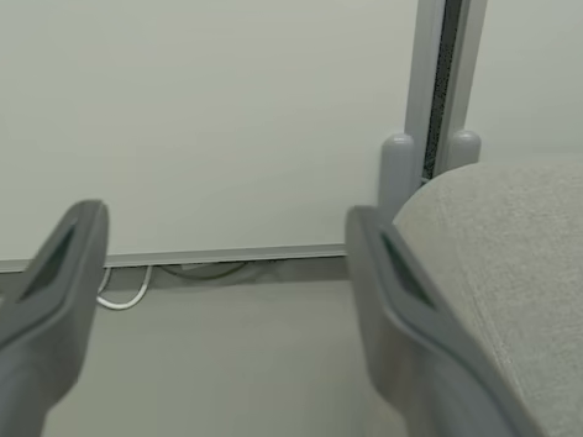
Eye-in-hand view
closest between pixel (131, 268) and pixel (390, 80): Pixel (390, 80).
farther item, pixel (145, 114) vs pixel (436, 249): Pixel (145, 114).
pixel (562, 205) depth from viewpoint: 16.3 inches.
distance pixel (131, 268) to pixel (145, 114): 11.9 inches.
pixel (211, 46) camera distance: 26.3 inches.
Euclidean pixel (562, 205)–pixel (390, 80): 13.6 inches.
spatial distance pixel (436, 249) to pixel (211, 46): 14.8 inches.
